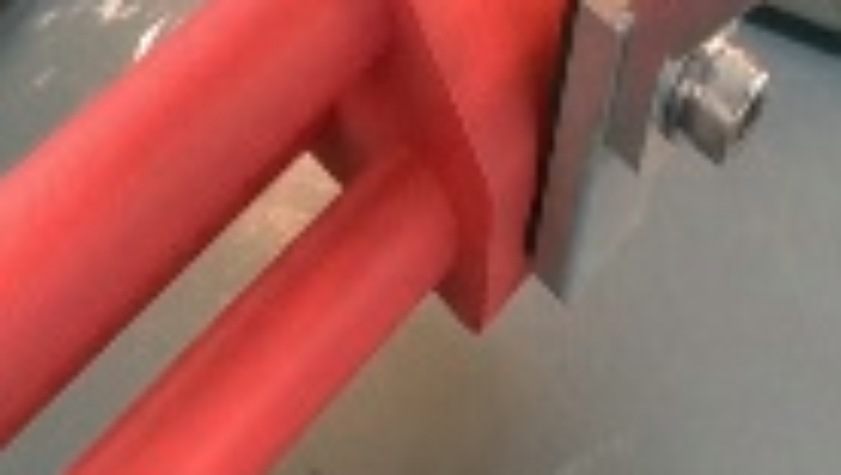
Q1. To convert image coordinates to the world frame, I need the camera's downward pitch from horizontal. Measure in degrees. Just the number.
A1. 50

